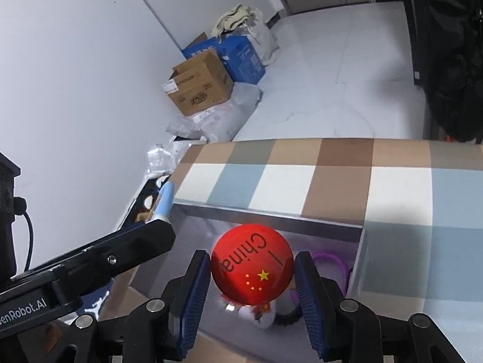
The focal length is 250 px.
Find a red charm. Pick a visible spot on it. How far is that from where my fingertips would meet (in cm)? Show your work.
Where the fingertips would meet: at (255, 261), depth ≈ 12.9 cm
Red charm: at (252, 261), depth ≈ 11.6 cm
Forward = object depth - fingertip depth = 11.6 - 12.9 = -1.3 cm
Right of the fingertips ≈ -0.2 cm
Down from the fingertips ≈ -0.4 cm
Distance = √(forward² + right² + down²) = √((-1.3)² + (-0.2)² + (-0.4)²) = 1.4 cm
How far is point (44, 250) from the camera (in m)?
0.694
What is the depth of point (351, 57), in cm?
110.6
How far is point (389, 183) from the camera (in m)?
0.209
